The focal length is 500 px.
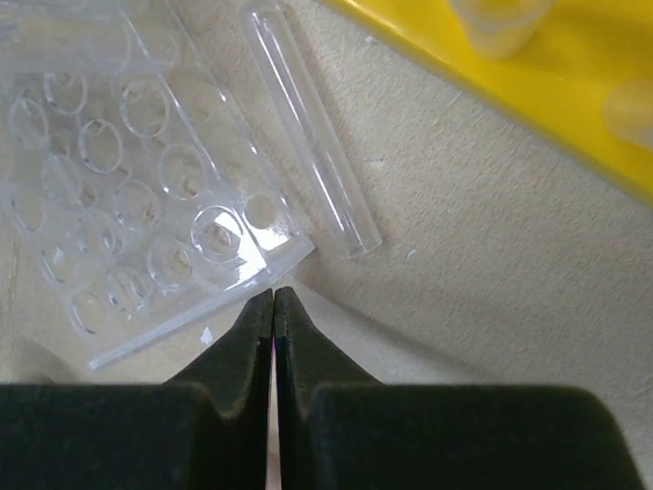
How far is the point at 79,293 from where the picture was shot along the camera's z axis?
0.637ft

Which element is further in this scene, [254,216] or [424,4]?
[254,216]

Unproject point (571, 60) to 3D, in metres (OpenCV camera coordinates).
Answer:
(0.052, -0.040, 0.112)

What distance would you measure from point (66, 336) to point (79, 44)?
118mm

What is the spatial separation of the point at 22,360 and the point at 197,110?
0.151 metres

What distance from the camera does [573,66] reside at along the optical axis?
0.369 feet

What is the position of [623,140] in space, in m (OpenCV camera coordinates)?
(0.062, -0.022, 0.110)

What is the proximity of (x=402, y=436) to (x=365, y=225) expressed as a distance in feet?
0.383

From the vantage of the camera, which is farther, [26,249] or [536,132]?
[26,249]

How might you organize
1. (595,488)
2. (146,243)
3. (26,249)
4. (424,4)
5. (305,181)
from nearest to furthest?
(595,488), (424,4), (305,181), (146,243), (26,249)

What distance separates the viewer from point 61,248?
0.190 metres

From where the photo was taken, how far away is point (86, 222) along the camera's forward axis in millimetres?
182

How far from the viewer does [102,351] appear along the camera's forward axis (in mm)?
199

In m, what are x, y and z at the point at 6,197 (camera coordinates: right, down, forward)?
(-0.131, -0.019, 0.192)

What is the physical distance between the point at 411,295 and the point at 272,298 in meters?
0.044

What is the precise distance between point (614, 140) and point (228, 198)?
10.6 centimetres

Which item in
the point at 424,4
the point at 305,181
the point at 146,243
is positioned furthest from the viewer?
the point at 146,243

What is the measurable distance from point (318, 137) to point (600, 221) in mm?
76

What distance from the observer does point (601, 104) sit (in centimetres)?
11.3

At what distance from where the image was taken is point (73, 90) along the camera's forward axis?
0.167 metres

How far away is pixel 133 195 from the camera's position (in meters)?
0.172

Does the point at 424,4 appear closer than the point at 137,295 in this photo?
Yes

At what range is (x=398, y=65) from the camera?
135mm
